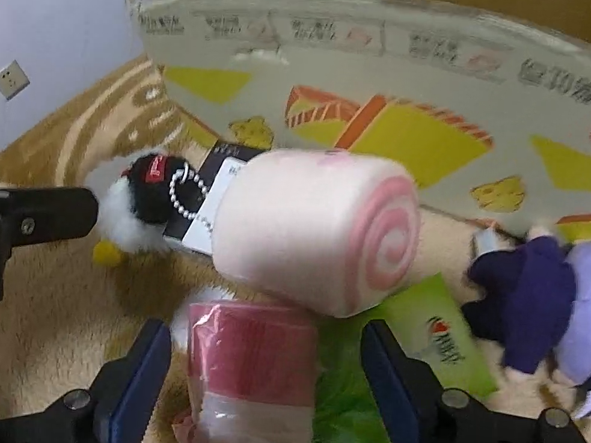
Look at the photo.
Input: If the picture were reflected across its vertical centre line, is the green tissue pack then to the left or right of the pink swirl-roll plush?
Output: Left.
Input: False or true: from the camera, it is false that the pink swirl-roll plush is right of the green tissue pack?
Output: True.
